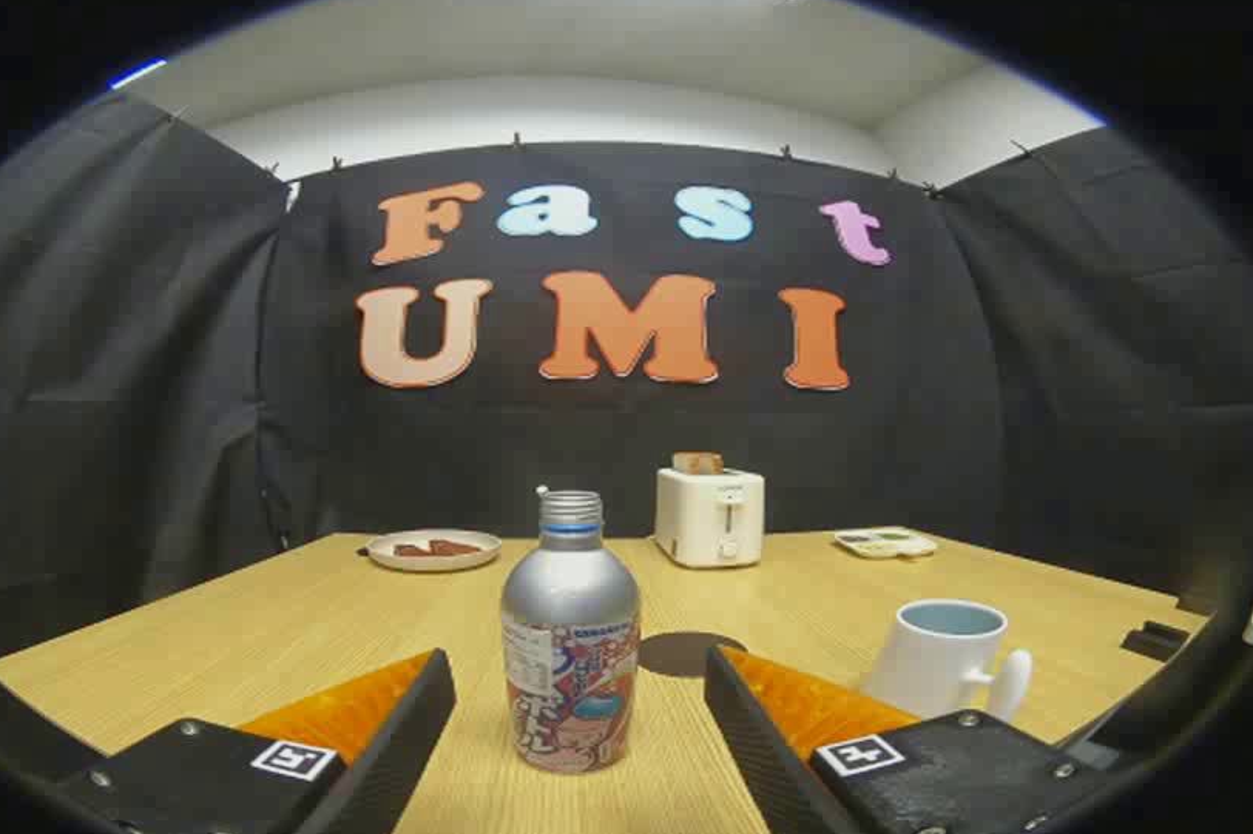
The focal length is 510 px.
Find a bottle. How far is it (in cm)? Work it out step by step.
Location: (568, 591)
Edge pixels: (502, 630), (639, 630)
Apparent span = 639 - 502 = 137 px
Physical span ≈ 6.0 cm
Distance from the camera = focal length · physical span / apparent span = 510 · 6.0 / 137 = 22.3 cm
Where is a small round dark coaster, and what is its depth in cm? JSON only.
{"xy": [678, 649], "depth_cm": 38.2}
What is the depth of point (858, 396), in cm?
89.0
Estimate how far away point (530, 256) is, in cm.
92.1
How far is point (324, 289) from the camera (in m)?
0.954
